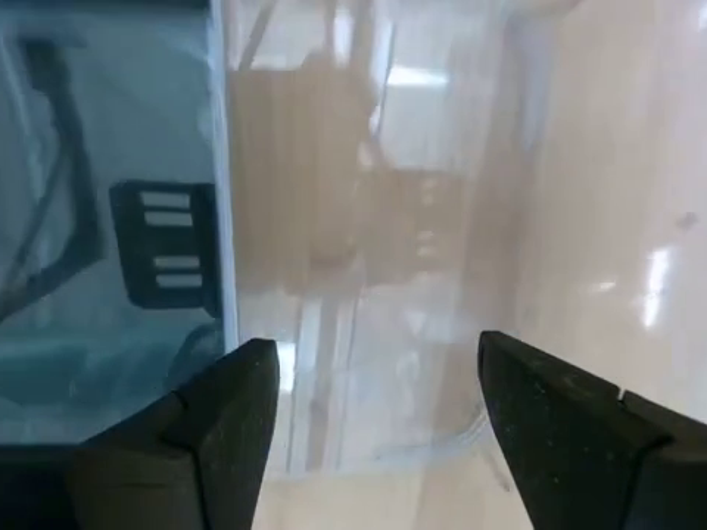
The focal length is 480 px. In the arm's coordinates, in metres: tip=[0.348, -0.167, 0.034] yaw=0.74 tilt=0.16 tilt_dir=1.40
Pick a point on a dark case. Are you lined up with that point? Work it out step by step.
Dark case: at (24, 221)
Where the gripper would land: (352, 288)
Offset right in the picture ≈ -0.092 m
Offset up in the picture ≈ 0.024 m
Picture right, in the arm's axes = (cos(yaw), sin(yaw)) = (cos(0.74), sin(0.74)) = (0.738, 0.674)
Picture up, in the arm's axes = (-sin(yaw), cos(yaw)) = (-0.674, 0.738)
Move = offset right × picture right + offset up × picture up = -0.092 × (0.738, 0.674) + 0.024 × (-0.674, 0.738) = (-0.084, -0.044) m
Goal = tip + move = (0.348, -0.167) + (-0.084, -0.044) = (0.264, -0.211) m
Length of the move = √((-0.084)² + (-0.044)²) = 0.095 m
Lined up (within 0.02 m)? 0.095 ≥ 0.02, so no
